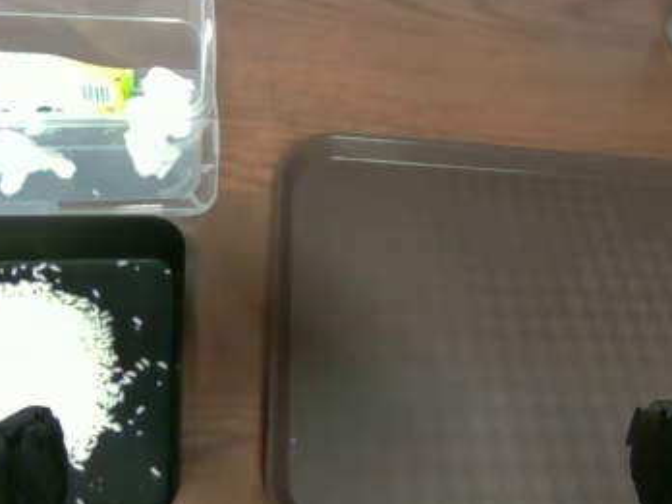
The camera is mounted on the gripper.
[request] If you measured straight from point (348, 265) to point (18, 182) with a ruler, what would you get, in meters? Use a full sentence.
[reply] Taking depth into account, point (348, 265) and point (18, 182) are 0.234 m apart.
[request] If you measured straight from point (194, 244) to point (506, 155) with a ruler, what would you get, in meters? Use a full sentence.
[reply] Taking depth into account, point (194, 244) and point (506, 155) are 0.267 m apart.
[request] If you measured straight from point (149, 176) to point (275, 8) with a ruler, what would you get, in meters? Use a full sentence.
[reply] Taking depth into account, point (149, 176) and point (275, 8) are 0.243 m apart.
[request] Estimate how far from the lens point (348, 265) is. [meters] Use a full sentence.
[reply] The depth of point (348, 265) is 0.452 m.
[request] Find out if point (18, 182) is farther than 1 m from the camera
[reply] no
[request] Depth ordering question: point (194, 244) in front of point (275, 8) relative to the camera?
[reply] yes
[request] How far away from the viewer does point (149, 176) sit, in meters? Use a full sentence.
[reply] The distance from the camera to point (149, 176) is 0.432 m.
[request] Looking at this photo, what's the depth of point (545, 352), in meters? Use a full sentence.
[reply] In this image, the depth of point (545, 352) is roughly 0.438 m.
